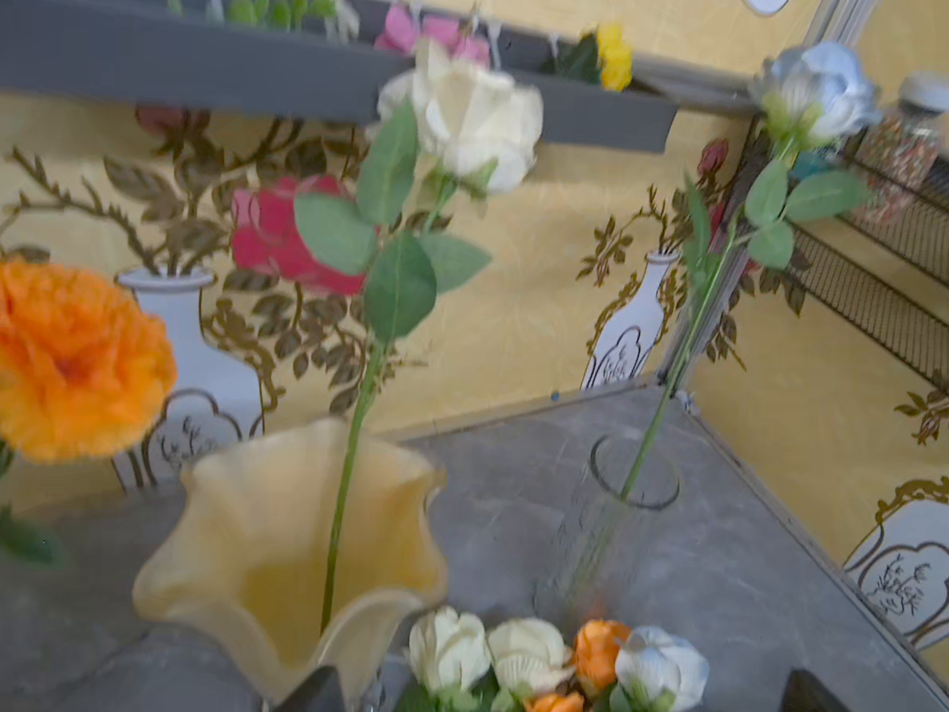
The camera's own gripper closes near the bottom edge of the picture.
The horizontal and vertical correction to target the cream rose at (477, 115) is 0.037 m left and 0.084 m up.
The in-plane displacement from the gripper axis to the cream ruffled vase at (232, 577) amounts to 0.174 m left and 0.126 m down.
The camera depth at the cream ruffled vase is 0.291 m.
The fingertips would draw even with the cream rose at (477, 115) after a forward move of 0.230 m.
